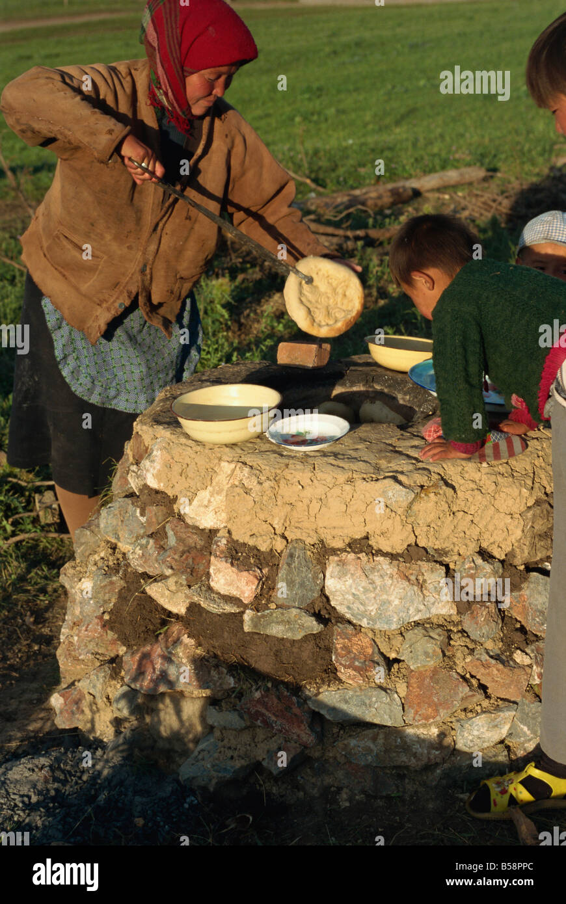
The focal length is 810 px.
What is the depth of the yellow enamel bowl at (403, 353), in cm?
330.7
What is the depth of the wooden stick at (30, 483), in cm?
435.9
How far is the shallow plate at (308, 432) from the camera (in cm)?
281.8
